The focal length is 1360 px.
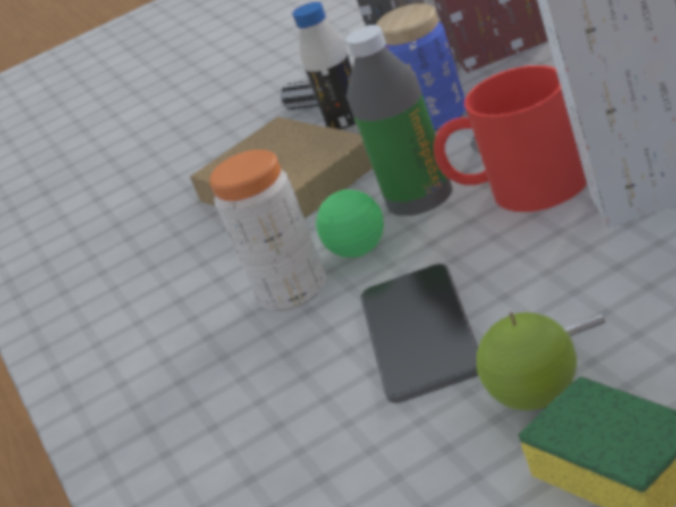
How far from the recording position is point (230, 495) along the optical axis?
36.66 inches

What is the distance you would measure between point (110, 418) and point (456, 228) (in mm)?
319

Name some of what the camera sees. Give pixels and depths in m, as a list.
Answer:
- bottle (326, 66): 1.286 m
- ball (349, 224): 1.103 m

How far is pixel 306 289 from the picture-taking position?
3.589 ft

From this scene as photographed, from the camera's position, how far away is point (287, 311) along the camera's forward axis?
1.103 metres

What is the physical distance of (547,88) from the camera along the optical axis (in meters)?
1.125

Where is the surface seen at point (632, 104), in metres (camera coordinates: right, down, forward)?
(0.218, -0.110, 1.001)

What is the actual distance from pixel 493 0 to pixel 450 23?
0.048 m

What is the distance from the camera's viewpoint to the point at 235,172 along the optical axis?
3.477 feet

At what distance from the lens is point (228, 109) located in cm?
149.3

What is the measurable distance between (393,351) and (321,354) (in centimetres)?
6.8

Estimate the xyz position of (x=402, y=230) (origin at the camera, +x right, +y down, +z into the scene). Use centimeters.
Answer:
(5.5, -2.0, 115.2)

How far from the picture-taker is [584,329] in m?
0.951

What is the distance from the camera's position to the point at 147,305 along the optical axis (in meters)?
1.187
